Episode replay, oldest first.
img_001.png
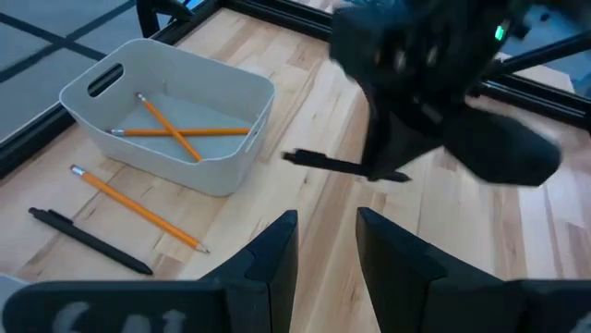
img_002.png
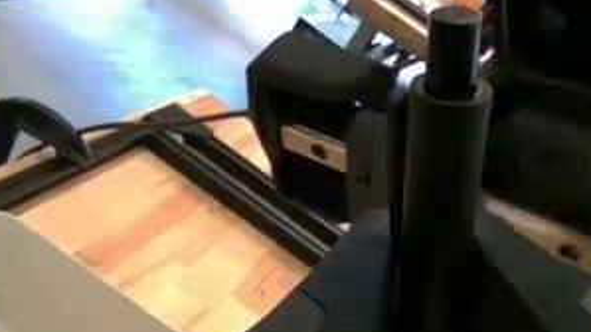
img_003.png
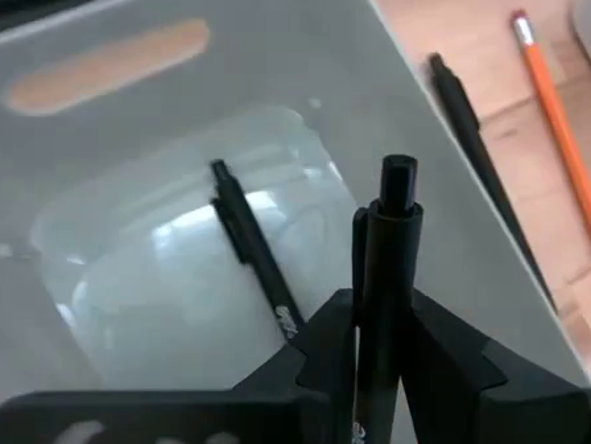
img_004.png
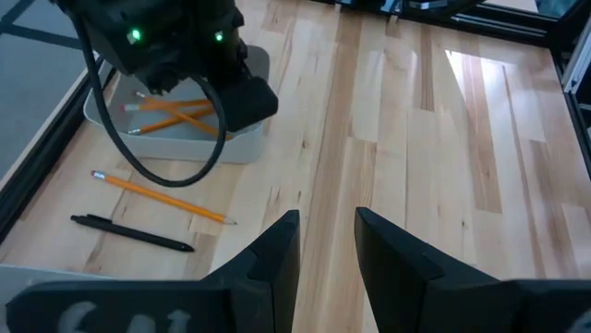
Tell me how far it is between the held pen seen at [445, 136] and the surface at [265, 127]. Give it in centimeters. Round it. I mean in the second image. around 13 cm
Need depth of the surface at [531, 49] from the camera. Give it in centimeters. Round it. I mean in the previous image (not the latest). around 21 cm
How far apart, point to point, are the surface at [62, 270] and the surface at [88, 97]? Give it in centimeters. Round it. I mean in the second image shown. around 197 cm
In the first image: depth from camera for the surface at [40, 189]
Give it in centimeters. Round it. around 32 cm
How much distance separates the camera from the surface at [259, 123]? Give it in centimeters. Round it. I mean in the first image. around 33 cm
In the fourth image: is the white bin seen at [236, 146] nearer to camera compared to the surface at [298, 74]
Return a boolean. true
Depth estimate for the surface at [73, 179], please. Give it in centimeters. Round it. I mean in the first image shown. around 33 cm
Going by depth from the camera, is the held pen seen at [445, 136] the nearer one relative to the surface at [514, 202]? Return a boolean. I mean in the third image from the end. true
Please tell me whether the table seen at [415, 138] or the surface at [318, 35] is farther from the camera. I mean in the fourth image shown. the surface at [318, 35]
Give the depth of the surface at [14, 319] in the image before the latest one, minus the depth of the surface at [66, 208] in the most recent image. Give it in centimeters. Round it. -21 cm
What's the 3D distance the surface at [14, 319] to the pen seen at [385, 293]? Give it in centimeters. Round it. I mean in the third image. around 12 cm
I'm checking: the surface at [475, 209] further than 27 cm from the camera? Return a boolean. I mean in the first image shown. true
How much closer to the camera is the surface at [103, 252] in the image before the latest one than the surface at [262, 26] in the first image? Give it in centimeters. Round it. 40 cm
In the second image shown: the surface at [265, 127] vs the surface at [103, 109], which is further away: the surface at [103, 109]
